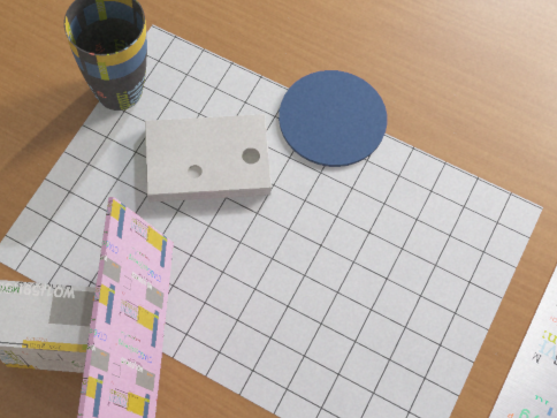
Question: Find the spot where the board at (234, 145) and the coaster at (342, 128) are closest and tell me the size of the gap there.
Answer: 0.013 meters

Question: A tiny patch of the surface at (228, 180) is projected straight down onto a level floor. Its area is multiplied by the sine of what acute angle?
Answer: 90 degrees

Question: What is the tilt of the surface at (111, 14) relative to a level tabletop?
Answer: 86 degrees

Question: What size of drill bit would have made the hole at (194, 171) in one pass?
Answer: 0.012 meters

